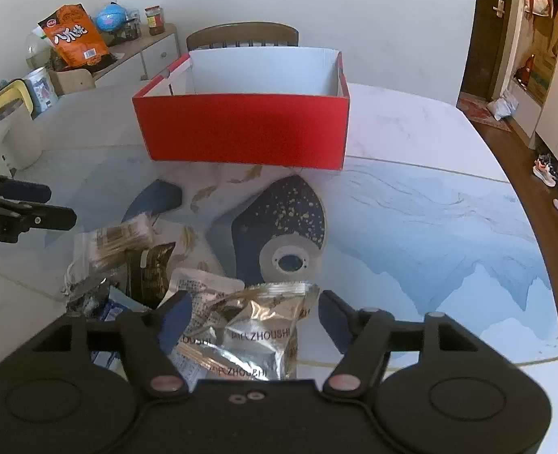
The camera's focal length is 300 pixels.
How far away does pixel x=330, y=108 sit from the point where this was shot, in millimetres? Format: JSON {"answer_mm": 324}
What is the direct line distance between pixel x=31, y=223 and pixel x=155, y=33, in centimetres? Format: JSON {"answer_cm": 126.9}
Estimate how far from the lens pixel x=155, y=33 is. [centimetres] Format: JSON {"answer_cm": 104.0}
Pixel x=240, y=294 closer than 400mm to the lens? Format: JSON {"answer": true}
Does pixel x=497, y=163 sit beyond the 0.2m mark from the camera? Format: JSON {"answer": true}
